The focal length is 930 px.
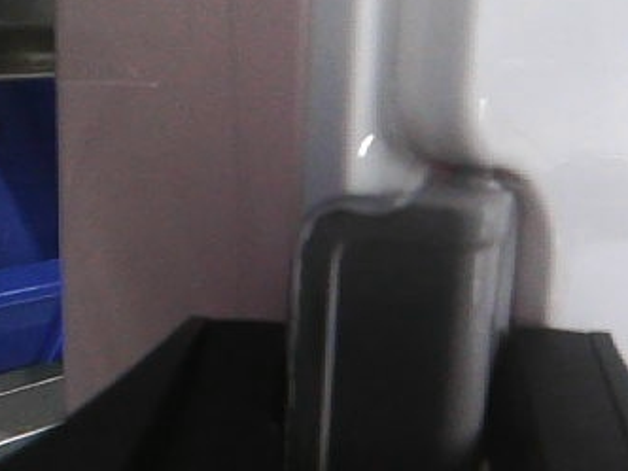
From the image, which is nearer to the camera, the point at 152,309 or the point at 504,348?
the point at 504,348

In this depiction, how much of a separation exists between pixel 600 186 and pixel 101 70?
0.070m

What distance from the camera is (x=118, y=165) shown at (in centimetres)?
13.4

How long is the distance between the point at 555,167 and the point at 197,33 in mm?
46

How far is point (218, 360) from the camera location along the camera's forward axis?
10.1 cm

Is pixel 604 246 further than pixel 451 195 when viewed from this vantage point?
Yes

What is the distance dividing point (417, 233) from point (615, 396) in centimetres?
2.6

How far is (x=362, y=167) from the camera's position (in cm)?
10.3

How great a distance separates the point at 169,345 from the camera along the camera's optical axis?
0.102 metres

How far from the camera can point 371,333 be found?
0.096 m

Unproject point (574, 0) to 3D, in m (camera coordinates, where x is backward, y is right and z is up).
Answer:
(-0.104, 0.030, 0.027)

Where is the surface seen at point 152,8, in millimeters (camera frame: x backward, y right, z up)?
(-119, -21, 29)

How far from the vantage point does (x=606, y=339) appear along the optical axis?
0.345 ft

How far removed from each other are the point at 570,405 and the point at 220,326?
40mm

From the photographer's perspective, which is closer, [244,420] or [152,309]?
[244,420]

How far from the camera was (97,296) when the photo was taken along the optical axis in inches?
5.67

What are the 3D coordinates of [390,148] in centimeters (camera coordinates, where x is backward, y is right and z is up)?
(-10.3, 0.9, 1.0)

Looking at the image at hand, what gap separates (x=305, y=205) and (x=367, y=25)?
0.021 m

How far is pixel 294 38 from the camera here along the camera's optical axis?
10.1 cm

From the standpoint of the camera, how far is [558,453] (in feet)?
0.270

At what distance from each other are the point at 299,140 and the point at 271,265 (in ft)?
0.053
